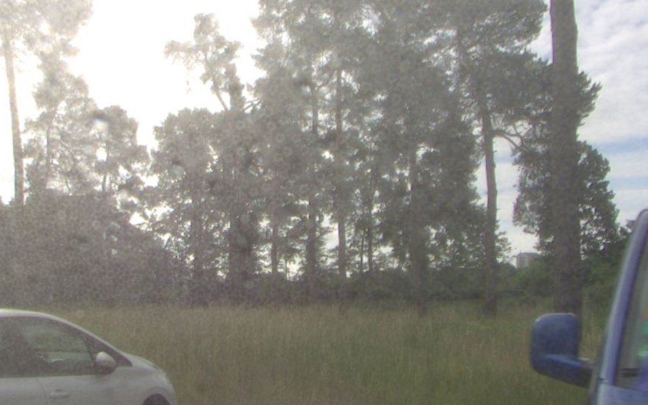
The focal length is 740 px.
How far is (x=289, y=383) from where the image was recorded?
8.76 meters

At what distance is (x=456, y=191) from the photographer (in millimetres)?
53428

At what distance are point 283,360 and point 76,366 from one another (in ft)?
16.8

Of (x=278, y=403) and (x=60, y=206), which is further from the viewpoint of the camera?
(x=60, y=206)

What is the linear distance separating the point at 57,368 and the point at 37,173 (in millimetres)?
58470

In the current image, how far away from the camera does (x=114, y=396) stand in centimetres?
579

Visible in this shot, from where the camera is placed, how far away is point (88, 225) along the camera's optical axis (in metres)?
61.6

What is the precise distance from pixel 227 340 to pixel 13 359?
6916mm

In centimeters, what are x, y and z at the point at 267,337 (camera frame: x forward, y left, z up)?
(1097, 84, -193)

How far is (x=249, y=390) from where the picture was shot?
901cm

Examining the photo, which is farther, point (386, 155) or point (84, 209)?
point (84, 209)

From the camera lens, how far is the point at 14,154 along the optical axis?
3060 centimetres

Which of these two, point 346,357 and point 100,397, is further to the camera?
point 346,357

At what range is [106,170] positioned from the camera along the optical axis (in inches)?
2249

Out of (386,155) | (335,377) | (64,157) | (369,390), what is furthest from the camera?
(64,157)

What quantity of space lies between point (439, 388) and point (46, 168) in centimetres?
5911

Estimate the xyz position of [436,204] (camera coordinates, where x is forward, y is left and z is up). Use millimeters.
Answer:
(57038, -8022, -288)

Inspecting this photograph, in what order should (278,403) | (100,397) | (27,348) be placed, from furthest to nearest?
(278,403), (100,397), (27,348)

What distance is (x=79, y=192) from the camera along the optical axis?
2486 inches

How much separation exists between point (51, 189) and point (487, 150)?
37.7 m

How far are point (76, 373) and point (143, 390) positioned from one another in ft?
2.81

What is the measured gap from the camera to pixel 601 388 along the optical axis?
244cm

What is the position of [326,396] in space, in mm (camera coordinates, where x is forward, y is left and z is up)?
(8755, -45, -2214)
